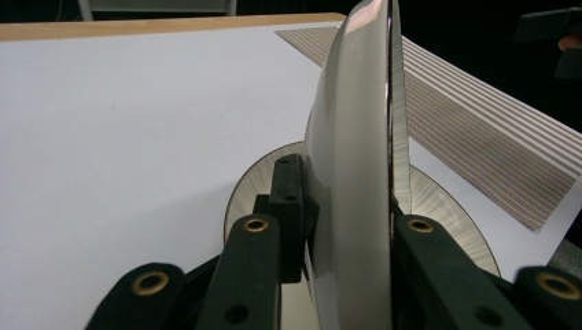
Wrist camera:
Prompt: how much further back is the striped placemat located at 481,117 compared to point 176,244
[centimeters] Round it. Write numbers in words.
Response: Twenty-two centimetres

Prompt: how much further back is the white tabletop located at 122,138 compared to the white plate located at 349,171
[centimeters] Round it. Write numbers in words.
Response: Nineteen centimetres

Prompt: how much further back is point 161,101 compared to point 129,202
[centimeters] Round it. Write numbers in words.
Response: Nine centimetres

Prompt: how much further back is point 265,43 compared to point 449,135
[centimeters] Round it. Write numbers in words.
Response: Nine centimetres

